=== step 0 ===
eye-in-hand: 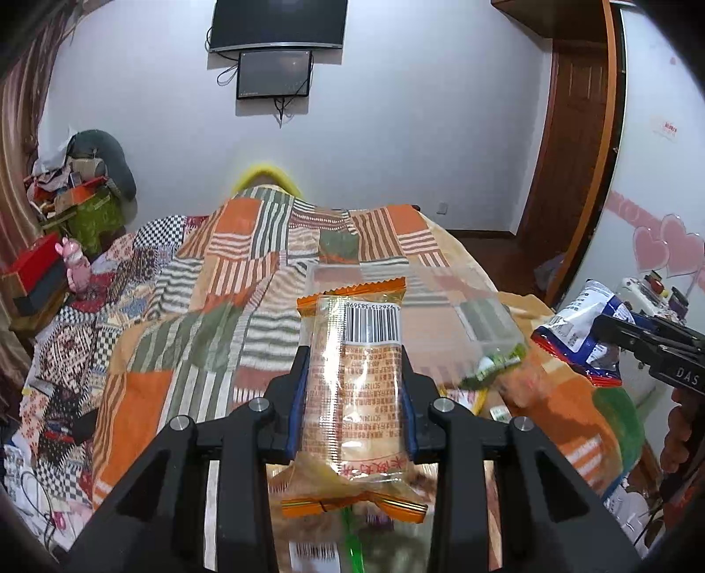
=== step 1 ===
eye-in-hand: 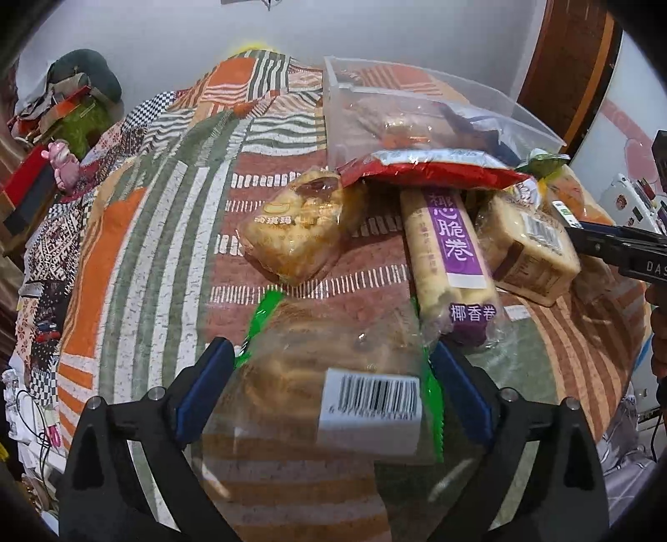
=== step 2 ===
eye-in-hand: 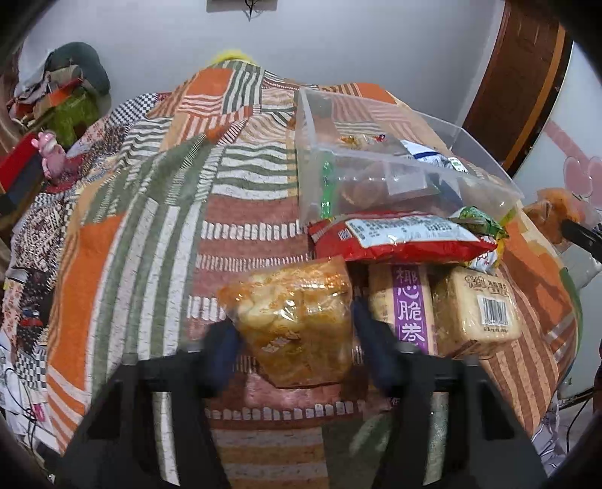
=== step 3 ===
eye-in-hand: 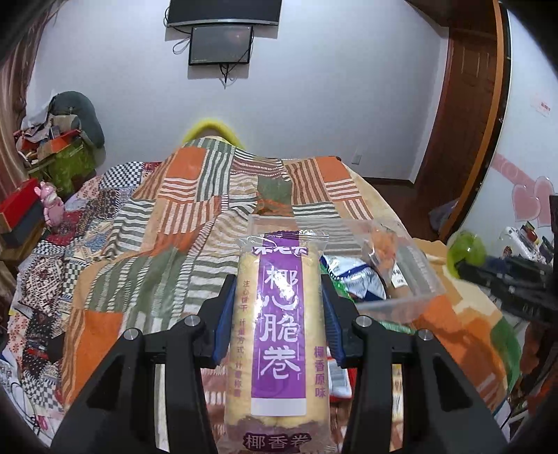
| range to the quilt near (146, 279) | 253 mm. |
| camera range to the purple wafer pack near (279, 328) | 85 mm. |
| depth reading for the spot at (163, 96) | 1109 mm. |
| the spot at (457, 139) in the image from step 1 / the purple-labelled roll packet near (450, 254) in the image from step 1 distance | 132 mm. |
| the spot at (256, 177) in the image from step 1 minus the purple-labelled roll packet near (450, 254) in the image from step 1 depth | 84 mm. |
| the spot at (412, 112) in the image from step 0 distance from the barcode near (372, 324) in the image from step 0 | 1764 mm. |
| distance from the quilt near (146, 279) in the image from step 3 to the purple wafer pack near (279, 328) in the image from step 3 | 253 mm. |
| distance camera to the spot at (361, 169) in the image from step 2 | 151 mm. |
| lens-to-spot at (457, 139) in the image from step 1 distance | 184 mm. |
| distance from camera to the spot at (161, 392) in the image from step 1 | 63 mm. |
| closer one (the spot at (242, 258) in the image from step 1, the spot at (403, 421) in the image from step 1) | The spot at (403, 421) in the image from step 1. |
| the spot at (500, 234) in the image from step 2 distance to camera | 160 mm. |
